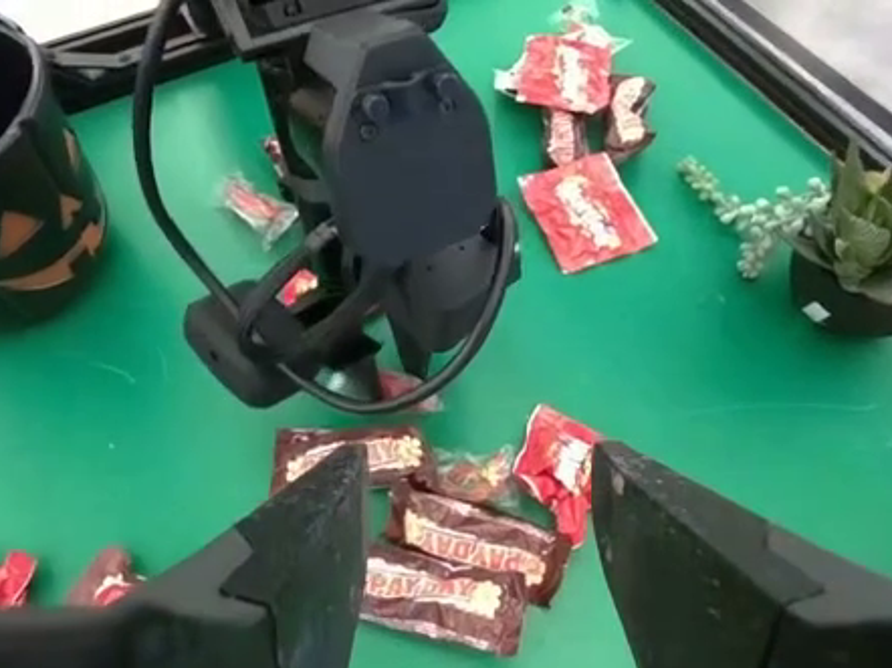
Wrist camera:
### To get the dark brown candy bar at (400, 455) over to the red packet at (580, 202), would it have to go right or left in the image?
Right.

### The dark brown-red candy bar at (444, 602) is where the red packet at (580, 202) has to end up. Which way does it move, left or right?
Left.

### In this photo, would you say the dark brown-red candy bar at (444, 602) is down or up from the red packet at (580, 202)?
Down.

### Considering only the image's vertical axis, to reach the dark brown-red candy bar at (444, 602), which way does the dark brown candy bar at (400, 455) need to move?
Down.

### Would the gripper fingertips overshoot the dark brown-red candy bar at (444, 602) given a forward move of 7.2 cm? (yes/no)
No.

